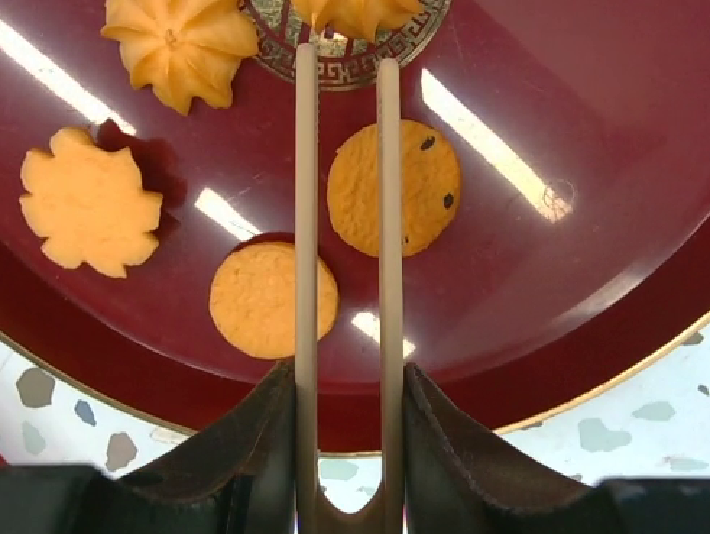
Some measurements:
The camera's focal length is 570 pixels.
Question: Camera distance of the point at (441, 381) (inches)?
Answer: Approximately 8.0 in.

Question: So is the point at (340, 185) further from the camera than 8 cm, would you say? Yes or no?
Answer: Yes

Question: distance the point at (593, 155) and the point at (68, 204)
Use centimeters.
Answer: Estimated: 16.2 cm.

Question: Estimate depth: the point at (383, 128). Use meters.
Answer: 0.134 m from the camera.

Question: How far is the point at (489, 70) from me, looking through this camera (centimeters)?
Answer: Roughly 17.1 cm from the viewpoint.

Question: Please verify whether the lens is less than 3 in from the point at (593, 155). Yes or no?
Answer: No

